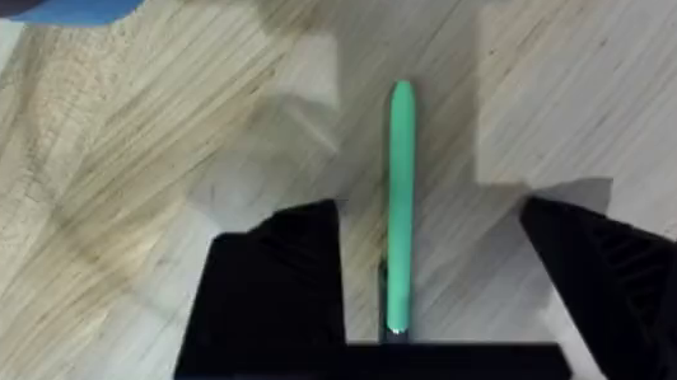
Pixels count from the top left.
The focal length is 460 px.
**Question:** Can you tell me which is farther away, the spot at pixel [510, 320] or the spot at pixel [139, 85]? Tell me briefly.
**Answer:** the spot at pixel [510, 320]

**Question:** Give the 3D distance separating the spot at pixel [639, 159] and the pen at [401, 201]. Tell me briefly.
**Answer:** They're about 10.6 cm apart.

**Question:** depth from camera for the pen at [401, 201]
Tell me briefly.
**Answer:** Estimated at 20.0 cm.

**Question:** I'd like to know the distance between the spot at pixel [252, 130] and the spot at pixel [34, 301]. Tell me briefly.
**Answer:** ~13.5 cm

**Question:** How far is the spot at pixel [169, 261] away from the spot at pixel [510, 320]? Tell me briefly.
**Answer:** approx 16.5 cm

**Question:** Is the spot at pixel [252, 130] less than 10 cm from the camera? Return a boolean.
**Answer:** false

